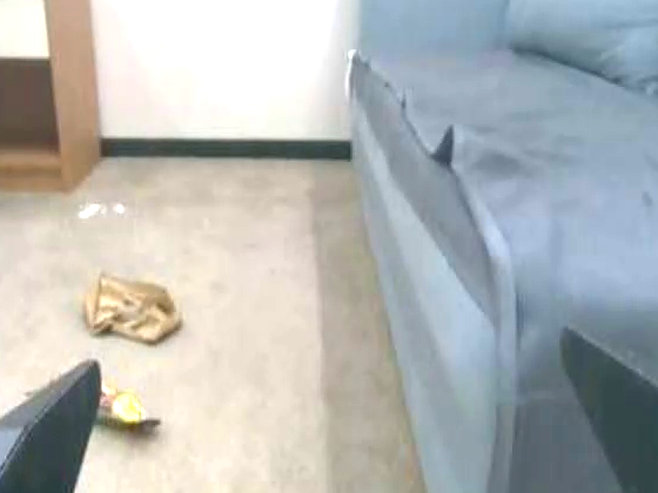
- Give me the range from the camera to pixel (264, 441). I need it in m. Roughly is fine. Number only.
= 0.8
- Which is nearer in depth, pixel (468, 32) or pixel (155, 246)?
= pixel (155, 246)
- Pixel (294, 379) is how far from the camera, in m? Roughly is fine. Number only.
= 0.9
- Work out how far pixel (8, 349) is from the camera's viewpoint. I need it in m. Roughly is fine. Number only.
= 0.9
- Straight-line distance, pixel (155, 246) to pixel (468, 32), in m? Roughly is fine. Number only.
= 1.0
